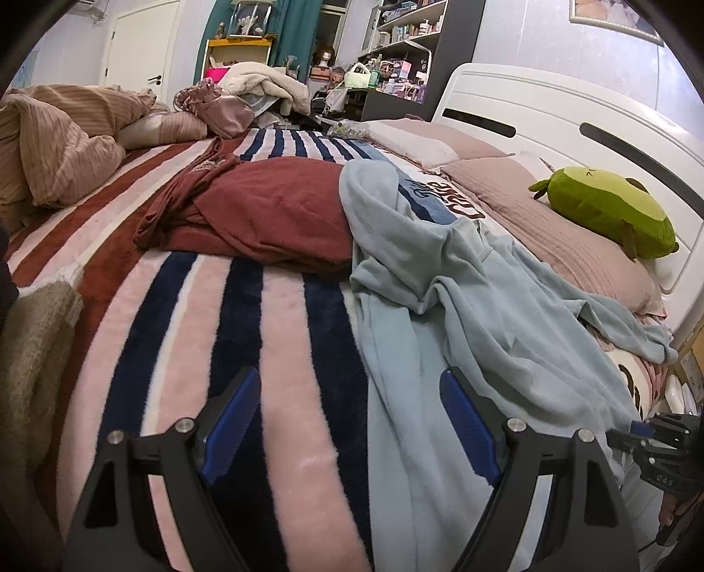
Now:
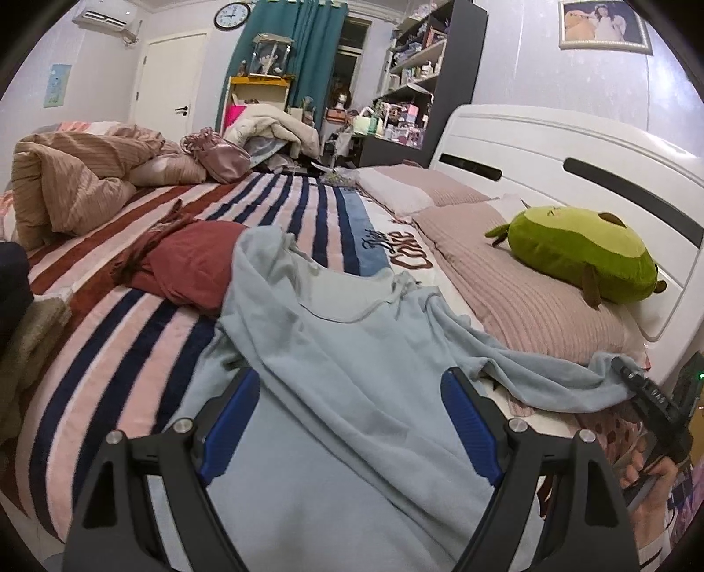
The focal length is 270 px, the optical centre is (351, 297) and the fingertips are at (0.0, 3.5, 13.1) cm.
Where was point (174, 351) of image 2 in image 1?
[300, 330]
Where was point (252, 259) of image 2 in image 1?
[374, 195]
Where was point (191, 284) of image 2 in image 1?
[294, 230]
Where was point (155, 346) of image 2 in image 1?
[264, 329]
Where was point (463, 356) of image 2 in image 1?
[562, 299]
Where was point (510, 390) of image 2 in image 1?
[598, 328]
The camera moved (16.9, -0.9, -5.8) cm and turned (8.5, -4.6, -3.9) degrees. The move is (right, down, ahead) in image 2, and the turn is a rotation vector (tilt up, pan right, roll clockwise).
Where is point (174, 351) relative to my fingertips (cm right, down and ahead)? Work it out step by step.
Same point in image 1: (300, 330)
Lens distortion: too large to triangulate
Depth ~ 24.5 cm
Right of the camera ~ -19.4 cm
Down from the camera ~ 5.9 cm
Offset = (right, down, depth) - fingertips = (-19.4, 5.9, 24.5) - (0.0, 3.5, 13.1) = (-19.4, 2.4, 11.4) cm
Between the fingers? no
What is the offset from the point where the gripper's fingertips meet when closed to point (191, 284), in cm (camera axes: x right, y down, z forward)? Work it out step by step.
Same point in image 1: (294, 230)
Lens distortion: too large to triangulate
Depth ~ 29.1 cm
Right of the camera ~ -19.7 cm
Down from the camera ~ -1.7 cm
Offset = (right, down, depth) - fingertips = (-19.7, -1.7, 29.1) - (0.0, 3.5, 13.1) = (-19.7, -5.2, 16.0) cm
Between the fingers? no
